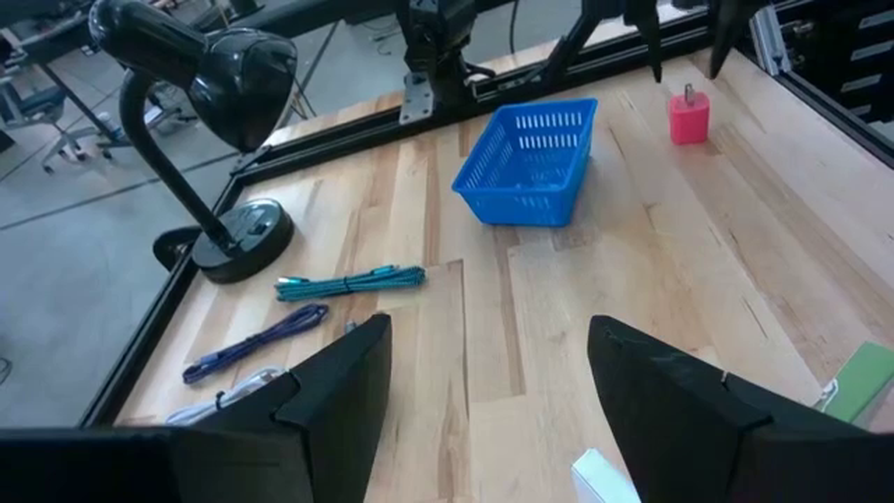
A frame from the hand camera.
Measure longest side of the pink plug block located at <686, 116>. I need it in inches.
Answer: about 2.2 in
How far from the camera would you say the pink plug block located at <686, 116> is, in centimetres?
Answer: about 43.7 cm
